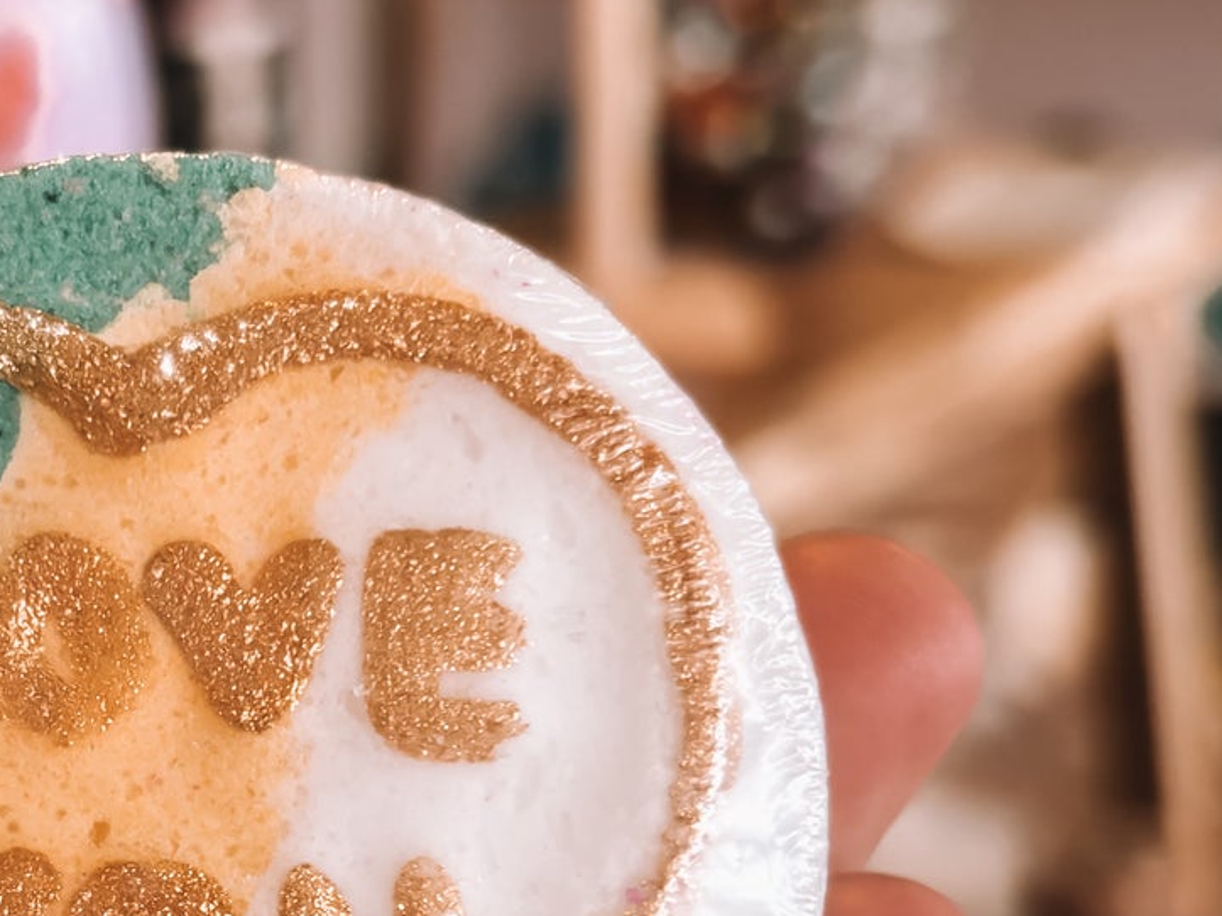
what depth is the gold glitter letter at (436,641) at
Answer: 16 cm
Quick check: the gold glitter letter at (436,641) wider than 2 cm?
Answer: nope
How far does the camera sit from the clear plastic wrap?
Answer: 17 cm
